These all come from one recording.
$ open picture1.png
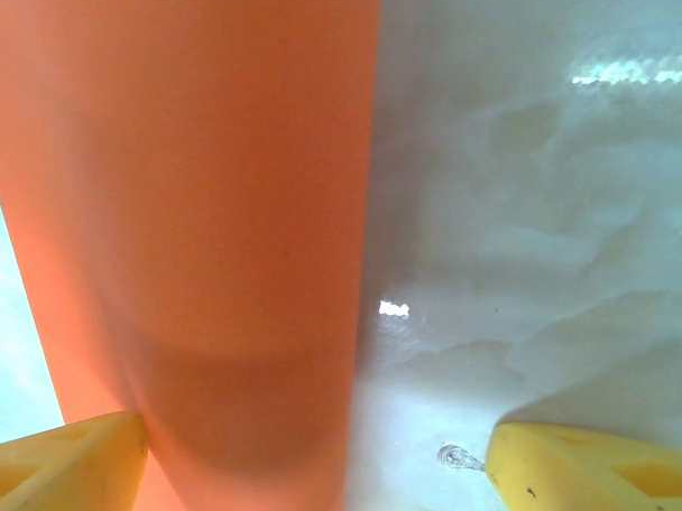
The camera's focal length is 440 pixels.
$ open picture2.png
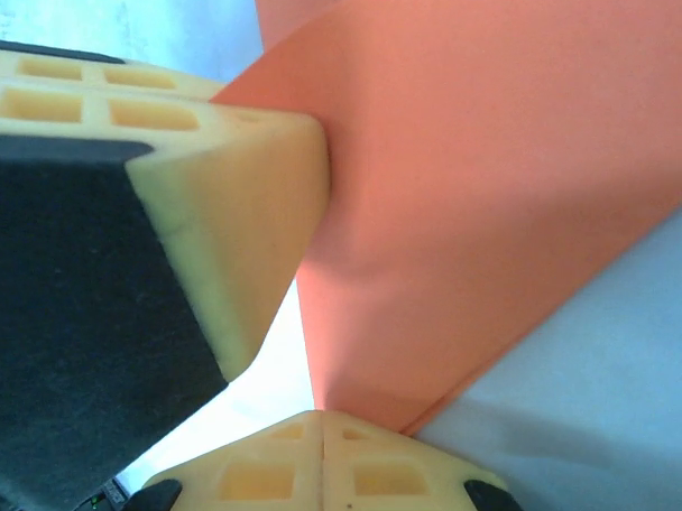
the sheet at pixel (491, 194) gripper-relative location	2.2 centimeters to the right; 5.6 centimeters up; 1.2 centimeters back
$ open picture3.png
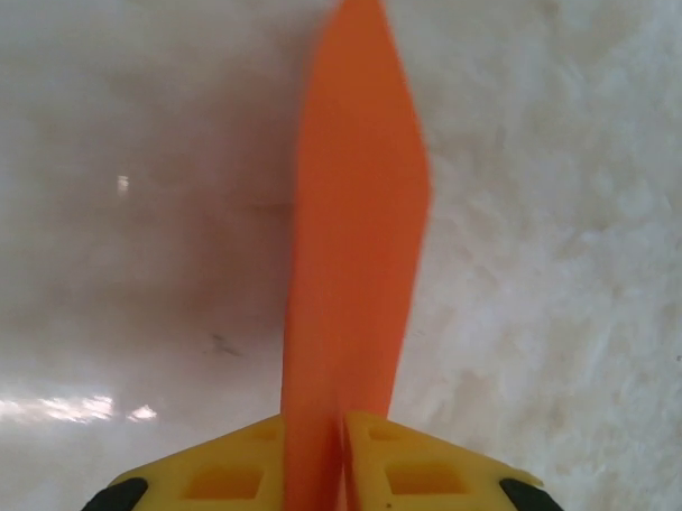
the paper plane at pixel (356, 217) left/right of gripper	right
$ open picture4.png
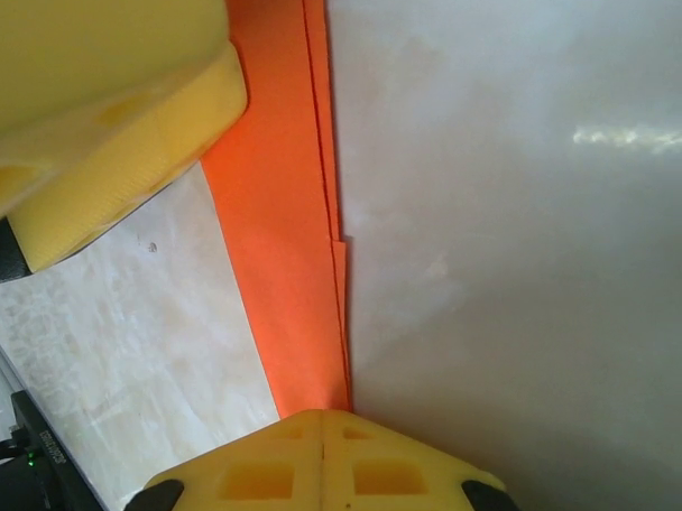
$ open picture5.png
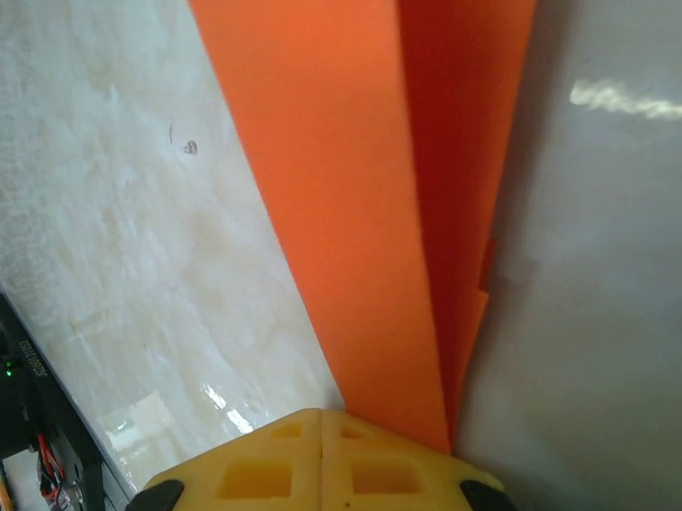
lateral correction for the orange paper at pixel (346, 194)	0.3 centimeters to the right
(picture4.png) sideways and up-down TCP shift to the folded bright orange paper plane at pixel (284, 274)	0.9 centimeters to the left; 3.0 centimeters up
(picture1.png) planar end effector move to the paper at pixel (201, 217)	1.9 centimeters to the left; 5.0 centimeters up
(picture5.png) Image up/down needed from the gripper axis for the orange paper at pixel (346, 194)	up
